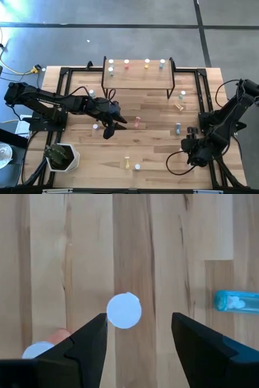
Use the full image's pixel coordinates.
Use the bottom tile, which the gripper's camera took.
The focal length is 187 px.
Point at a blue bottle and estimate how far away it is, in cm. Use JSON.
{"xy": [250, 303], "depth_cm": 19.4}
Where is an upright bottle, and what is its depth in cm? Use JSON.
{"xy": [124, 310], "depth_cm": 13.5}
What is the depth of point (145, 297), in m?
0.202
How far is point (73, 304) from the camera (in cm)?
20.0
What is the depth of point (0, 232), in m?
0.197
